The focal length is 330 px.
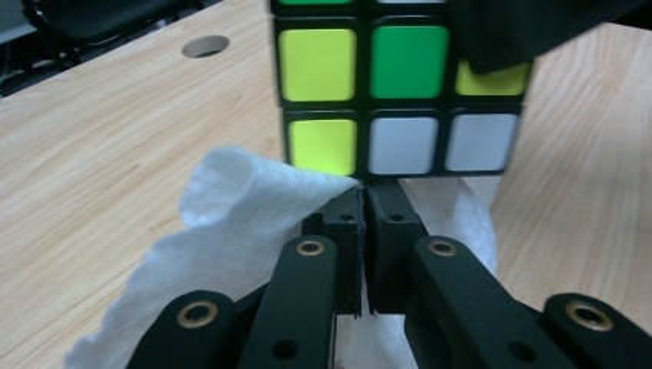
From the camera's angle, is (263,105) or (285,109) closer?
(285,109)

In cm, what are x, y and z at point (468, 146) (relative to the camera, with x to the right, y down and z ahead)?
(5.1, -1.4, 12.0)

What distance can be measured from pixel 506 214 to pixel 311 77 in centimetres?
13.9

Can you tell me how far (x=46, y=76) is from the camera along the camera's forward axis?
4.991 ft

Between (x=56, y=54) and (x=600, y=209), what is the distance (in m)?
1.23

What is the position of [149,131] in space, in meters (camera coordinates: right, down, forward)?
(-0.136, -0.041, 0.258)

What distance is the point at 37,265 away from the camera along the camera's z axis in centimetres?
18.4

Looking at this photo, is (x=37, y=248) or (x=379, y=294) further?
(x=37, y=248)

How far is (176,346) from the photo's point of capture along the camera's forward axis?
0.163 feet

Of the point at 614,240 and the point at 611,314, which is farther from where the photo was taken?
the point at 614,240

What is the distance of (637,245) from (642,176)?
0.180 ft

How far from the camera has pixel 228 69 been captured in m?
0.31

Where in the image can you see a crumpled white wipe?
(232, 231)

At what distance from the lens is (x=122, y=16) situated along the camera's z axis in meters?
0.89

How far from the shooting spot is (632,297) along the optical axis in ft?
0.50

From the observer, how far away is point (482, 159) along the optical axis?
0.12m

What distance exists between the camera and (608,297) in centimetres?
15.1

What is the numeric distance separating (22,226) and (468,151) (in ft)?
0.83
